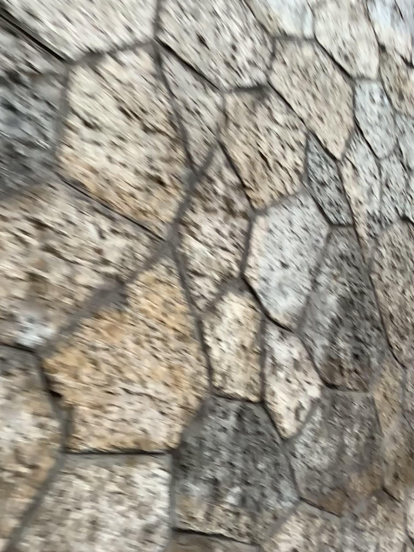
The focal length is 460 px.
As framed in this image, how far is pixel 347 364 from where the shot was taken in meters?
1.68

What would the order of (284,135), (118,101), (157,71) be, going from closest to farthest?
(118,101) → (157,71) → (284,135)

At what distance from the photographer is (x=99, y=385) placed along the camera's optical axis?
1050 millimetres

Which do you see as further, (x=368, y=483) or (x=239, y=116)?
(x=368, y=483)

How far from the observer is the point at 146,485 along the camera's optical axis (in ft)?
3.66

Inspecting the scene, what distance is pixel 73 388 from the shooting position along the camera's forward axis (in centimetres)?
101

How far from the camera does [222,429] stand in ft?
4.22

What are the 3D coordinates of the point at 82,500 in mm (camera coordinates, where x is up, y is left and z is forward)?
(-504, 272, 1010)

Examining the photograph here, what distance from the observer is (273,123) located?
150cm

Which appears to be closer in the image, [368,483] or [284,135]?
[284,135]

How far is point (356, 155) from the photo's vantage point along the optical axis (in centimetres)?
181

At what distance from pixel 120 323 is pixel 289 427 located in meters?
0.69

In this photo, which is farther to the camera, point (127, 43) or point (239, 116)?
point (239, 116)

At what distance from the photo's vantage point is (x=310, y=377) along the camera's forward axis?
1.54m

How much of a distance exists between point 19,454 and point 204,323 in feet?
1.81

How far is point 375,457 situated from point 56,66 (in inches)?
66.4

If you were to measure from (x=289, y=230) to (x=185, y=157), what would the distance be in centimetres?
46

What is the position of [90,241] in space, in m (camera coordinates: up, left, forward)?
(0.07, 0.27, 1.06)

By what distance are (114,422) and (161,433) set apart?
0.14 meters

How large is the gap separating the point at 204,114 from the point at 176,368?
0.71 m

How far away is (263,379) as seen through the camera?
4.57ft

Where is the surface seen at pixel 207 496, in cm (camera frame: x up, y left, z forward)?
(-60, 0, 123)

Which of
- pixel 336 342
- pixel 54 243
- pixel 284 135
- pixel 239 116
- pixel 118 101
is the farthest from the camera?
pixel 336 342
